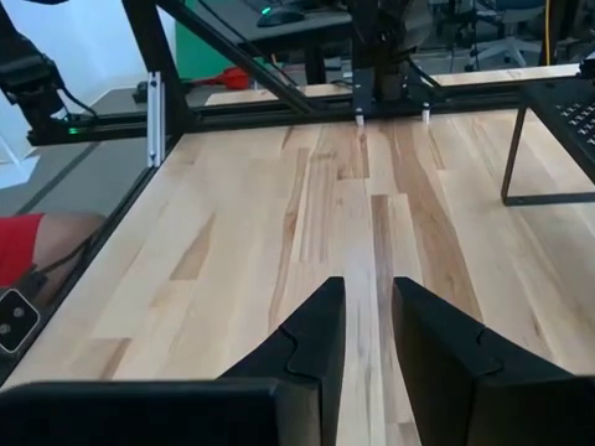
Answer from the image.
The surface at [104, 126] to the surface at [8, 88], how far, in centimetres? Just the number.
14.7
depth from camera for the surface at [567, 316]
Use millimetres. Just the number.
312
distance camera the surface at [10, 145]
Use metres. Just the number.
2.968
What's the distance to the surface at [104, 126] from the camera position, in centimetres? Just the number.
77.0
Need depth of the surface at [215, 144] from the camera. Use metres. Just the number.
0.674
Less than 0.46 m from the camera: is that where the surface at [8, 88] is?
no
